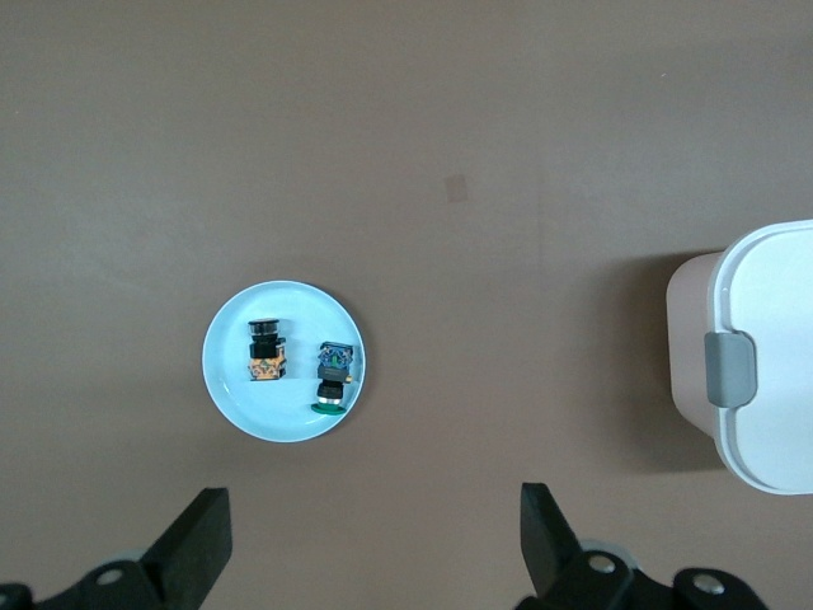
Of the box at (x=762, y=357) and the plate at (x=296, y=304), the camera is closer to the box.
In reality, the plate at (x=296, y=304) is 18.5 cm wide.
